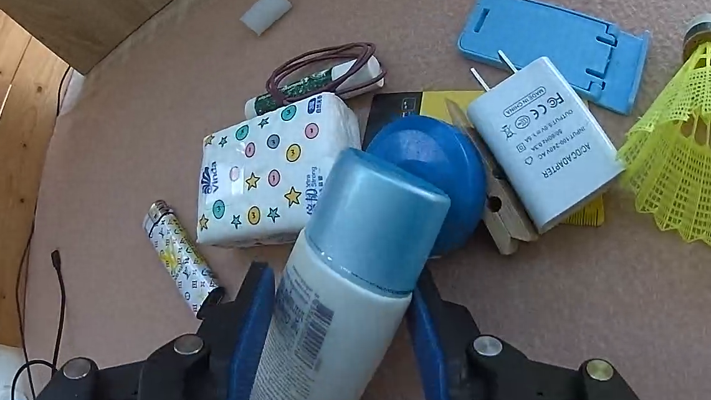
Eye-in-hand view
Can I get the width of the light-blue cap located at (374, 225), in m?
Around 0.033 m across.
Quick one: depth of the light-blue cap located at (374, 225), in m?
It's 0.094 m away.
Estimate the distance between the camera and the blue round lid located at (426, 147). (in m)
Depth: 0.117 m.
